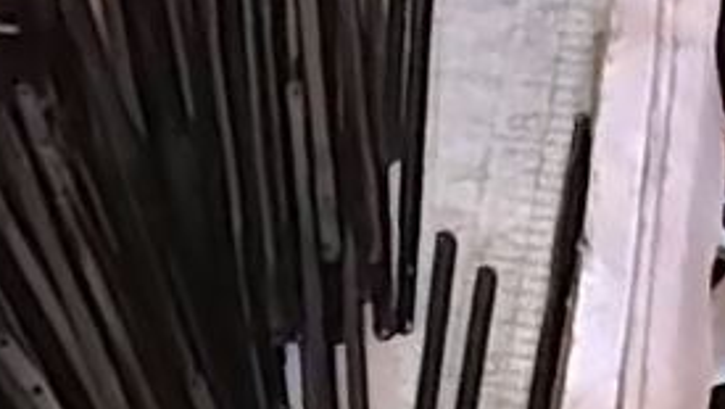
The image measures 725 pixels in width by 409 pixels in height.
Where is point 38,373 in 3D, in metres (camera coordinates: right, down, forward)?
(-0.058, 0.030, 0.270)

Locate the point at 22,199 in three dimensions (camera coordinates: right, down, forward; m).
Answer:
(-0.064, -0.001, 0.289)

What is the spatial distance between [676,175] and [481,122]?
4.0 cm

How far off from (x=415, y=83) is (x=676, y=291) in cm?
6.7

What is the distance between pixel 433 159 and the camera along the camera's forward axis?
0.297m

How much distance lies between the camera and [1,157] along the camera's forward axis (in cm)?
29.4

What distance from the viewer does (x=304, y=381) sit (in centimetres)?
27.3

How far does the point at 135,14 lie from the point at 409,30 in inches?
2.20

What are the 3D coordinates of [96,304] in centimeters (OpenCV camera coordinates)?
(-4.8, 1.8, 27.5)

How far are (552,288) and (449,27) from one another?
0.061 m

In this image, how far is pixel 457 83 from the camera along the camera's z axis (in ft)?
0.994

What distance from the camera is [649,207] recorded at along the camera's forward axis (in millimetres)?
282

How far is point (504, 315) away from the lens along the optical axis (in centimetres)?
28.2

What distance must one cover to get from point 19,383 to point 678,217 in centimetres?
12.5

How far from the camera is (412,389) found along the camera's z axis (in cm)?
27.7

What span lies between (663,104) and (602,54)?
0.016 metres

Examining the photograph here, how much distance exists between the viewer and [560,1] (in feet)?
1.015

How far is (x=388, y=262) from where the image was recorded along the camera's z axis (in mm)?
285
